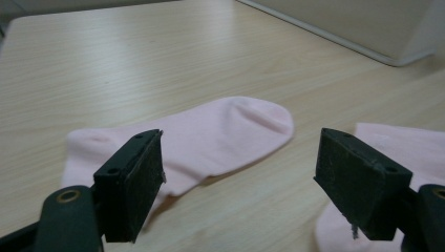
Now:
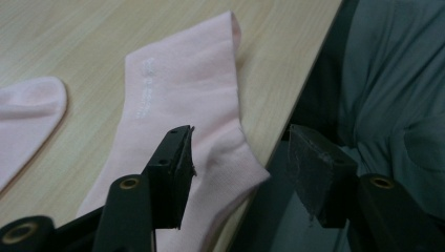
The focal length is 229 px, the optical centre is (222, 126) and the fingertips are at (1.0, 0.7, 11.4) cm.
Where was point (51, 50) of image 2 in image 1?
[278, 88]
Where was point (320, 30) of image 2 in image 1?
out of view
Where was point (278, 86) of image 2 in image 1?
out of view
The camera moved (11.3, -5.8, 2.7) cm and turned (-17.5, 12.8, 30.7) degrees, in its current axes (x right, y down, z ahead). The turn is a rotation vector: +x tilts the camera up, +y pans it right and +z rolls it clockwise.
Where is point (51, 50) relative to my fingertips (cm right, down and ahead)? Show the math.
In image 1: (278, 88)
Lens distortion: small
Corrected for the turn = (278, 88) rotated by (17.5, -12.8, -30.7) degrees = (182, 2)
Shift in x = 182 − 51 = 131 px
Pixels from centre = 182 − 222 = -40 px
Depth = (focal length × move right − pixels from centre × move ahead) / shift = (229 × 11.3 − (-40) × 2.7) / 131 = (2587.7 − (-108)) / 131 = 2695.7 / 131 = 20.6 cm
Right of the camera ≈ -15.6 cm
Down from the camera ≈ -6.9 cm
Offset = (right, down, depth) − fingertips = (-15.6, -6.9, 20.6) − (1.0, 0.7, 11.4) = (-16.6, -7.6, 9.2) cm
Between the fingers? no
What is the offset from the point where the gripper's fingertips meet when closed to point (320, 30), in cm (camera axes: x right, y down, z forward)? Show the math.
In image 1: out of view, so can't triangulate
Depth ≈ 17.0 cm
Right of the camera = (x − centre x) × depth / focal length = (320 − 222) × 17.0 / 229 = 7.3 cm
Down from the camera = (y − centre y) × depth / focal length = (30 − 126) × 17.0 / 229 = -7.1 cm
Offset = (right, down, depth) − fingertips = (7.3, -7.1, 17.0) − (1.0, 0.7, 11.4) = (6.3, -7.8, 5.6) cm
Between the fingers? no
